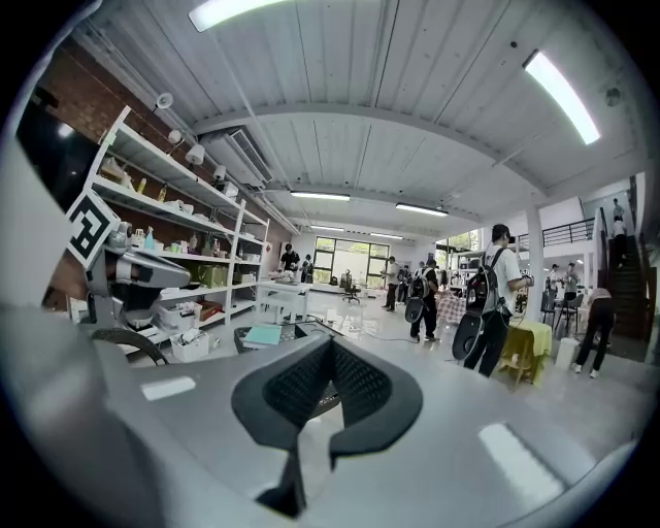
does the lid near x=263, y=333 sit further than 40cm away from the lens Yes
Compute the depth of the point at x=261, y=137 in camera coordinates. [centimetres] 186.7cm, roughly.
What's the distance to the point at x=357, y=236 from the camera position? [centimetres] 542.5cm from the camera.
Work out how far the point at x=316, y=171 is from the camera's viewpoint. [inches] Maybe 107.3in.
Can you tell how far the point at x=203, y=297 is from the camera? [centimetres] Roughly 213.2cm from the viewpoint.
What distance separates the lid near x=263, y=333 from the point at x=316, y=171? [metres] Close to 2.860m.
